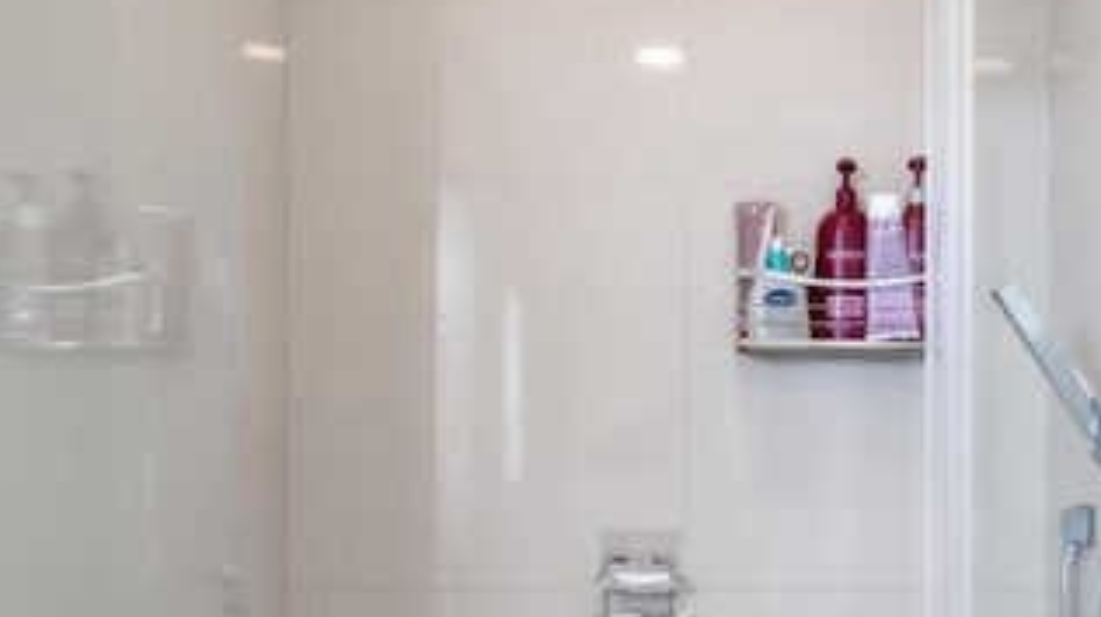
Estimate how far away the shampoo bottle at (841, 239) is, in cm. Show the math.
Endpoints: (841, 158), (836, 343)
Actual size ≈ 25.4 cm
Apparent size = √((841 - 836)² + (343 - 158)²) = 185 px
Focal length ≈ 1530 px
Distance = focal length × actual size / apparent size = 1530 × 25.4 / 185 = 210.1 cm
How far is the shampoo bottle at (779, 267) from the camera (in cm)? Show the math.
Endpoints: (769, 202), (773, 349)
Actual size ≈ 20.1 cm
Apparent size = √((773 - 769)² + (349 - 202)²) = 147 px
Distance = focal length × actual size / apparent size = 1530 × 20.1 / 147 = 209.2 cm
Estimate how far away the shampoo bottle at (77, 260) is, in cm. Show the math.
Endpoints: (80, 172), (80, 349)
Actual size ≈ 13.6 cm
Apparent size = 349 - 172 = 177 px
Distance = focal length × actual size / apparent size = 1530 × 13.6 / 177 = 117.6 cm
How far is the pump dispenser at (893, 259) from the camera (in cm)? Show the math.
Endpoints: (880, 192), (895, 345)
Actual size ≈ 20.8 cm
Apparent size = √((895 - 880)² + (345 - 192)²) = 154 px
Distance = focal length × actual size / apparent size = 1530 × 20.8 / 154 = 206.6 cm
